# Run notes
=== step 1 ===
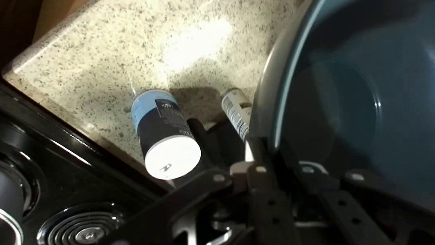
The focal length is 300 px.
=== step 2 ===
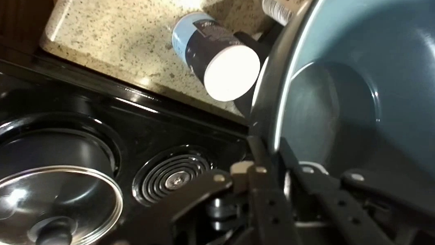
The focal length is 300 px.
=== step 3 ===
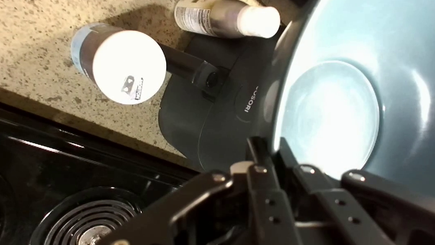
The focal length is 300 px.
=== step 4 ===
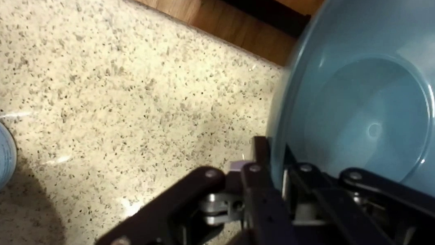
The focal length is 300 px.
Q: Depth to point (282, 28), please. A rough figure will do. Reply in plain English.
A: Depth: 41 in.
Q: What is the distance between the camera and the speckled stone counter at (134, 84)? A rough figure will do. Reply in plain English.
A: Roughly 11 in from the viewpoint.
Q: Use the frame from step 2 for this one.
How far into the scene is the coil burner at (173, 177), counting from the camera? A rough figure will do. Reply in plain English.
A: Looks like 24 in.
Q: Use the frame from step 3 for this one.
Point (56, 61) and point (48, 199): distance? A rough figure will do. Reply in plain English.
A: Straight line: 8 in.
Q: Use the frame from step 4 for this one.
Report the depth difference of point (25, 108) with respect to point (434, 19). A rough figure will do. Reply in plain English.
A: Point (25, 108) is 4 in farther back.
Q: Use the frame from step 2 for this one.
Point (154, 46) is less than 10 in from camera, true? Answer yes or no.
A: No.
